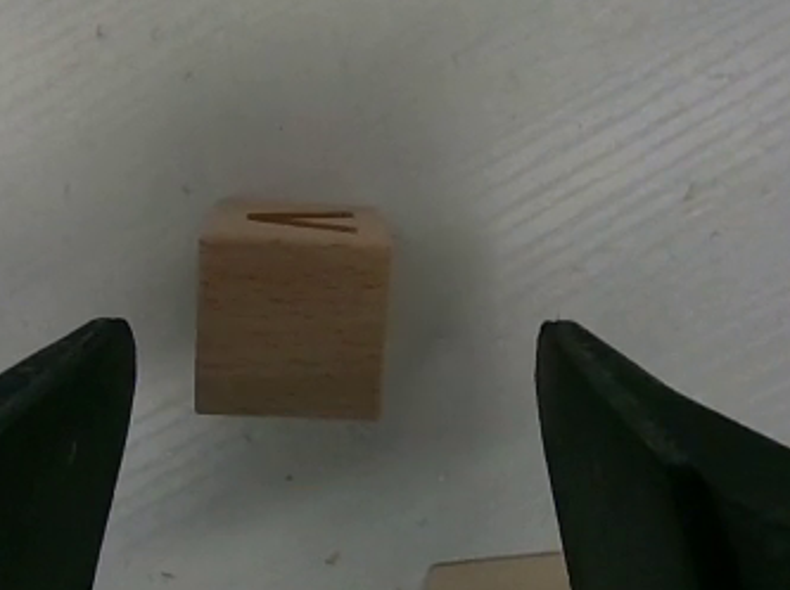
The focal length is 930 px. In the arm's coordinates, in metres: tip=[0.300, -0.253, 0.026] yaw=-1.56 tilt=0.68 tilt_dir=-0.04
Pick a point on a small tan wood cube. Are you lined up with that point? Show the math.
Small tan wood cube: pixel (295, 278)
Spot straight below the gripper: (325, 383)
Error right in the picture ~ -0.004 m
Error up in the picture ~ 0.018 m
Picture right, in the arm's axes = (cos(yaw), sin(yaw)) = (cos(-1.56), sin(-1.56)) = (0.011, -1.000)
Picture up, in the arm's axes = (-sin(yaw), cos(yaw)) = (1.000, 0.011)
Move = error right * picture right + error up * picture up = -0.004 * (0.011, -1.000) + 0.018 * (1.000, 0.011) = (0.018, 0.004) m
New position = tip + move = (0.300, -0.253) + (0.018, 0.004) = (0.318, -0.249) m
Length of the move = sqrt(0.018**2 + 0.004**2) = 0.018 m
Lined up (within 0.02 m)? 0.018 < 0.02, so yes
